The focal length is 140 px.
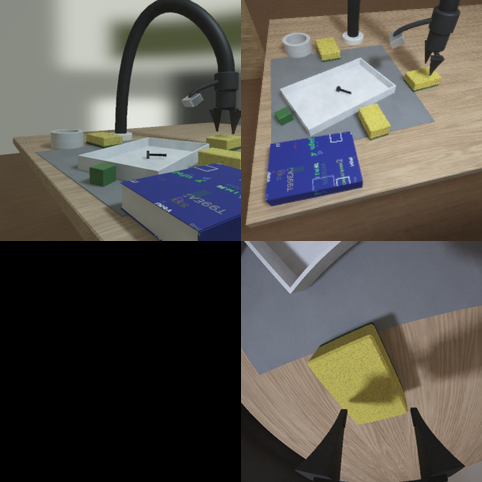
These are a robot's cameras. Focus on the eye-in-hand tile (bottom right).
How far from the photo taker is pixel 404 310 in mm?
124

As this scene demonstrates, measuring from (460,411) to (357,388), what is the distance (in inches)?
7.73

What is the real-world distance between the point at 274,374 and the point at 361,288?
168 millimetres

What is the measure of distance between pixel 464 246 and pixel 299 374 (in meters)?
0.239

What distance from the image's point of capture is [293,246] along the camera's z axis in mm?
95

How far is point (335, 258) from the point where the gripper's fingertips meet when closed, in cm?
14.3

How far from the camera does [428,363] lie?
0.505 ft

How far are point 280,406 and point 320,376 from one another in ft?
0.550

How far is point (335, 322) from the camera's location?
0.138 m

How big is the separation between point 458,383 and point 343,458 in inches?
13.76

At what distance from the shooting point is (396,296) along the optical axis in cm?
11.8

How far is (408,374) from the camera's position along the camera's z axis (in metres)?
0.165

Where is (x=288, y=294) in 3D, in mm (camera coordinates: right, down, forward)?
(-76, -68, 125)

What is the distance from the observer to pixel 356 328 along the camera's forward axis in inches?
5.40

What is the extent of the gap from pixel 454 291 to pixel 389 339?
83mm

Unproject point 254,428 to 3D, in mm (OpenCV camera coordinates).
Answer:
(-414, 248, 409)

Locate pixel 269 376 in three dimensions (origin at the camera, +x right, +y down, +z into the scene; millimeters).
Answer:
(-142, 22, 191)

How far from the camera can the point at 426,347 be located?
0.473 ft

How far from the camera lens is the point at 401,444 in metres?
0.267
